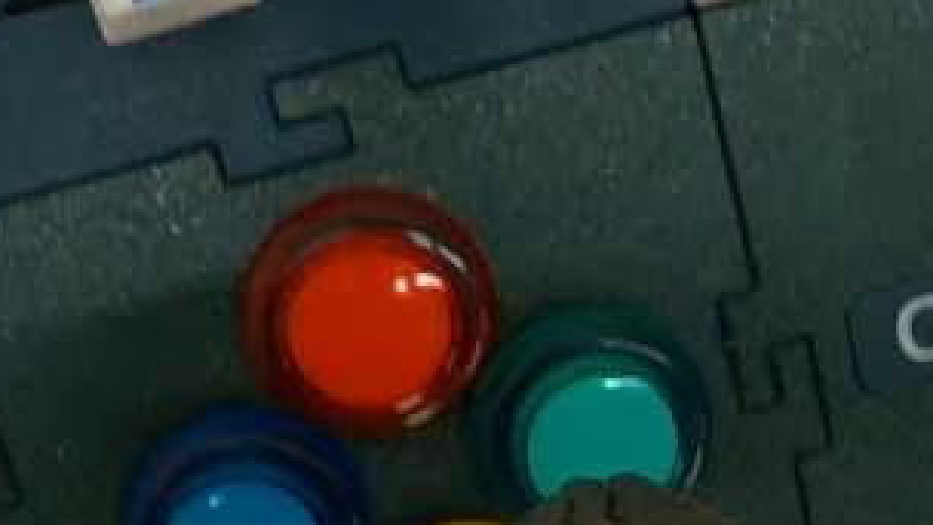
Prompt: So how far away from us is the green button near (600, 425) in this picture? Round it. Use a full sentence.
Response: Relative to the camera, the green button near (600, 425) sits at a depth of 7 in.

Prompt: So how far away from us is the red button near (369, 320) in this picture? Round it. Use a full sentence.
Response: Relative to the camera, the red button near (369, 320) sits at a depth of 6 in.

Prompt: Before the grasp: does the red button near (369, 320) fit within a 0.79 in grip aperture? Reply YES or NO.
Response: NO

